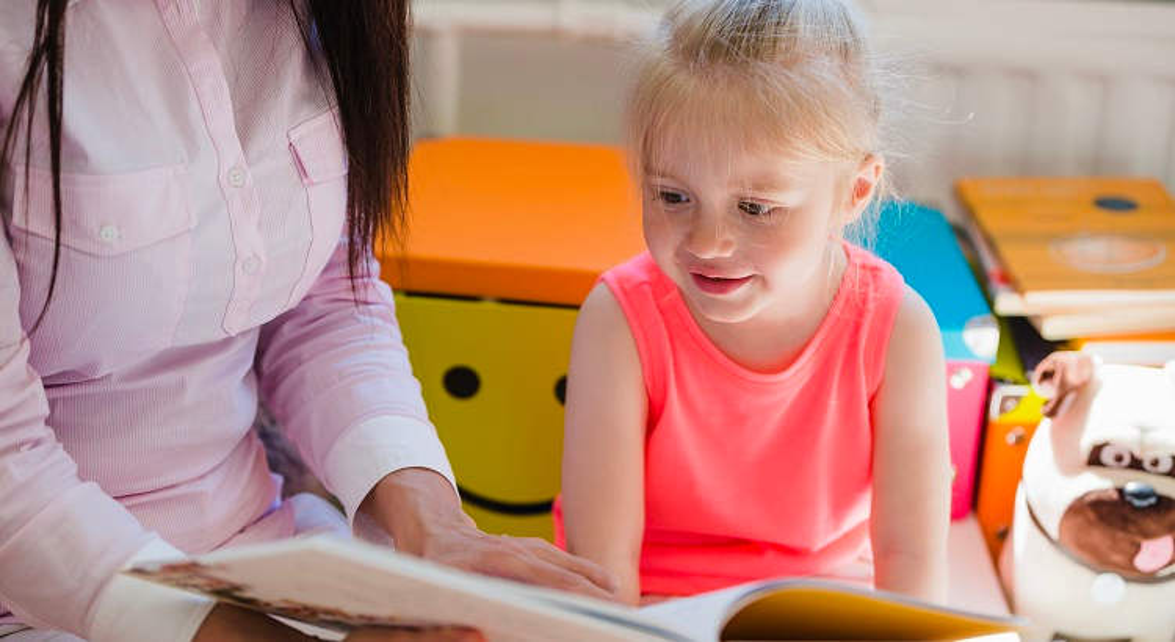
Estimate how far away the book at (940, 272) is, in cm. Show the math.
Endpoints: (885, 204), (995, 360)
Physical span ≈ 21.6 cm
Span in the image = sqrt((995 - 885)^2 + (360 - 204)^2) = 191 px
Focal length ≈ 1210 px
Depth = focal length * physical span / span in the image = 1210 * 21.6 / 191 = 136.8 cm
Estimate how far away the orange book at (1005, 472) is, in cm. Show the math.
Endpoints: (1024, 384), (993, 561)
Physical span ≈ 19.1 cm
Span in the image = sqrt((1024 - 993)^2 + (561 - 384)^2) = 180 px
Depth = focal length * physical span / span in the image = 1210 * 19.1 / 180 = 128.4 cm
